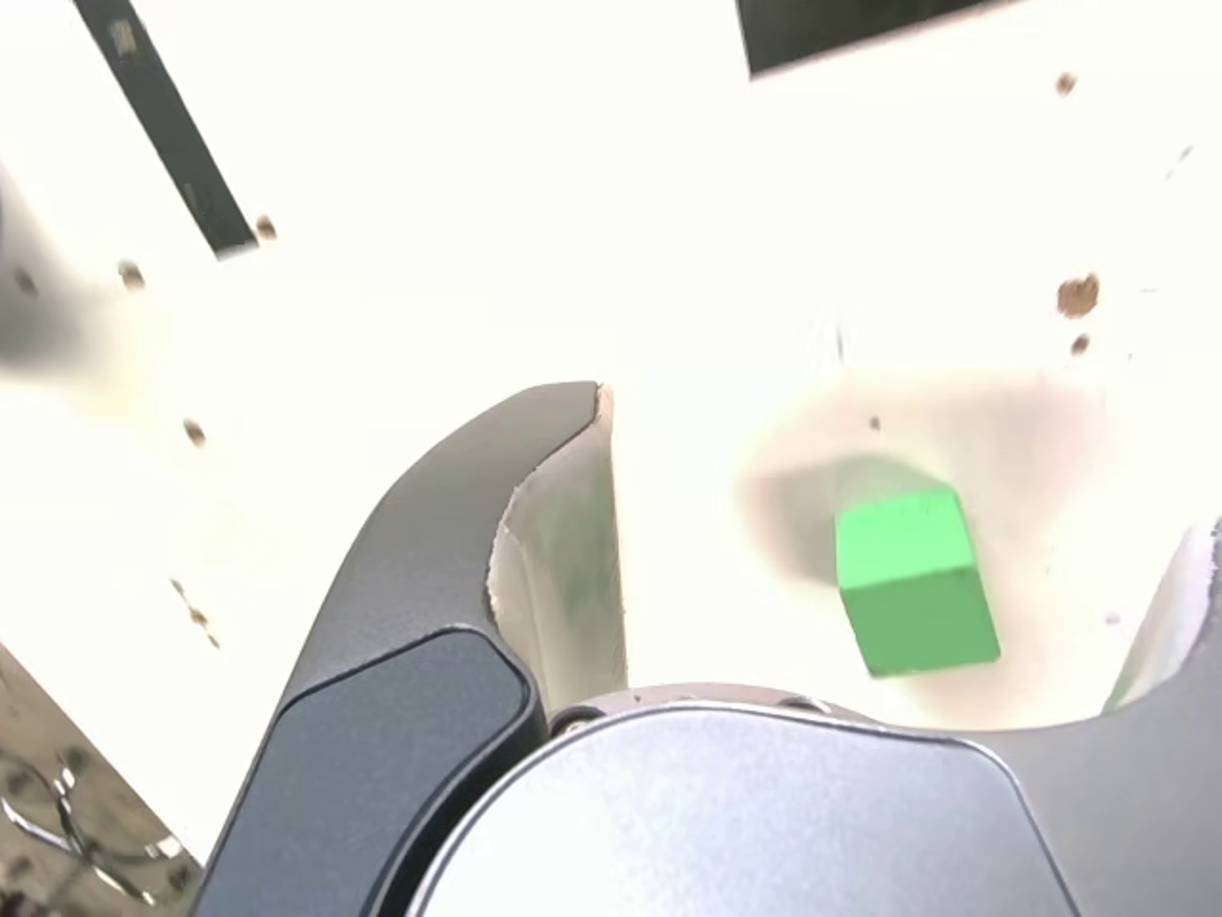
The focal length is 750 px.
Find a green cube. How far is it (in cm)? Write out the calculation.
Pixel: (905, 558)
Edge pixels: (887, 500), (933, 668)
Size in the image = sqrt((933 - 887)^2 + (668 - 500)^2) = 174 px
Real size ≈ 5.5 cm
Depth = focal length * real size / size in the image = 750 * 5.5 / 174 = 23.7 cm
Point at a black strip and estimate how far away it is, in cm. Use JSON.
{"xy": [121, 37], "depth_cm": 22.7}
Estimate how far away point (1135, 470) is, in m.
0.229
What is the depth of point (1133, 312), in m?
0.205
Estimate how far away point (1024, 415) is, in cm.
22.7
